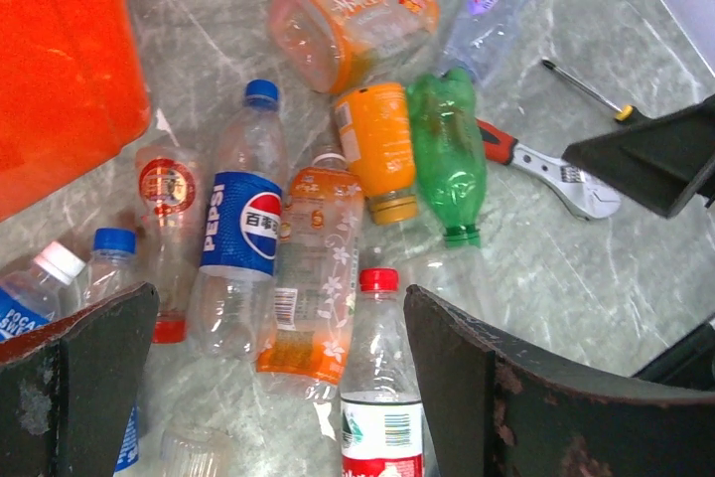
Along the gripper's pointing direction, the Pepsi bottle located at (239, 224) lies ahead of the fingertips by 5 inches.
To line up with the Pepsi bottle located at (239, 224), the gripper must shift left.
